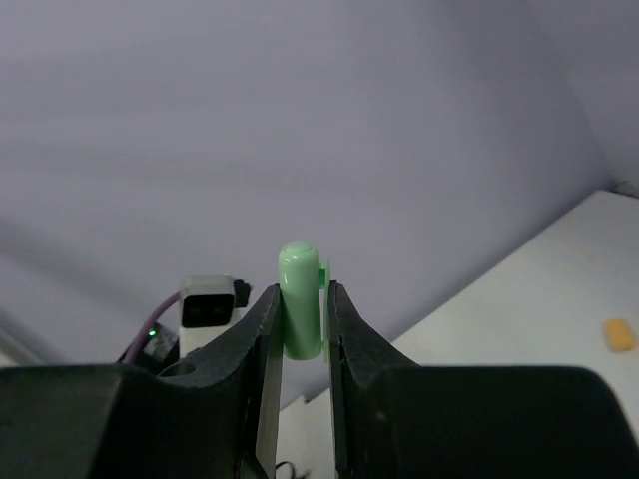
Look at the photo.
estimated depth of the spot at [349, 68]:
62 cm.
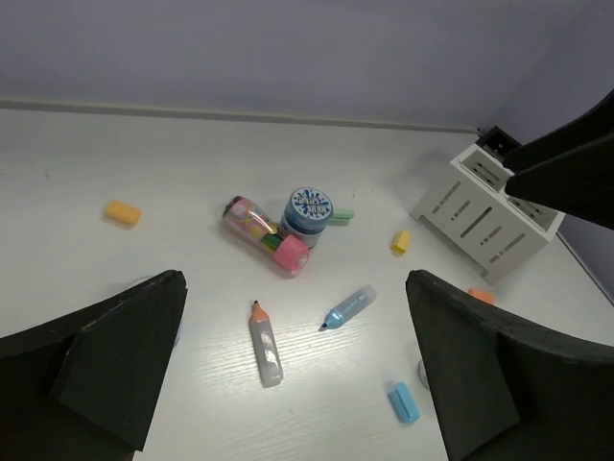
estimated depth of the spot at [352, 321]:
51 cm.
